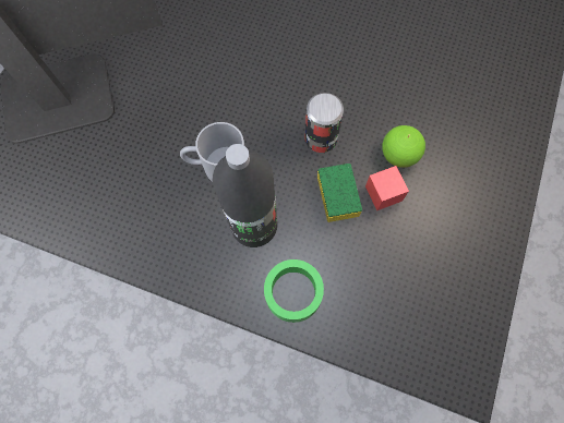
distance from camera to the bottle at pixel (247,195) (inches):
26.3
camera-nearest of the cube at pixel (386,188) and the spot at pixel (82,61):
cube at pixel (386,188)
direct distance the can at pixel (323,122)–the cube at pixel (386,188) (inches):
6.6
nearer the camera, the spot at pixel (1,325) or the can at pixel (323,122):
can at pixel (323,122)
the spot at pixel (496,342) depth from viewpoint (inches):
33.1
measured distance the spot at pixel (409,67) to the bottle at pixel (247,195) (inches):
22.0
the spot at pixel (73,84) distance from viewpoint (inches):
39.8
